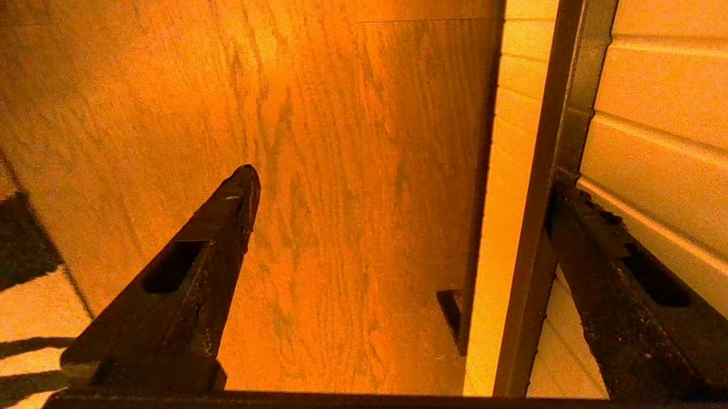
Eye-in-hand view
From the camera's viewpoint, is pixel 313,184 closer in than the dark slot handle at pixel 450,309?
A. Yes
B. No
A
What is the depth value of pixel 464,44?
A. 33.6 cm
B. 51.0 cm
A
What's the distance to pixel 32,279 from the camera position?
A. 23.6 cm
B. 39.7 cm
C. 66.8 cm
B
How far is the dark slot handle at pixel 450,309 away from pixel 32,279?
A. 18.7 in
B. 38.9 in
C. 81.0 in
A
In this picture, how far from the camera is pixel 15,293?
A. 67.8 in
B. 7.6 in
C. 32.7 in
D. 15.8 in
D
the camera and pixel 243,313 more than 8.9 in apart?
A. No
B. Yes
B
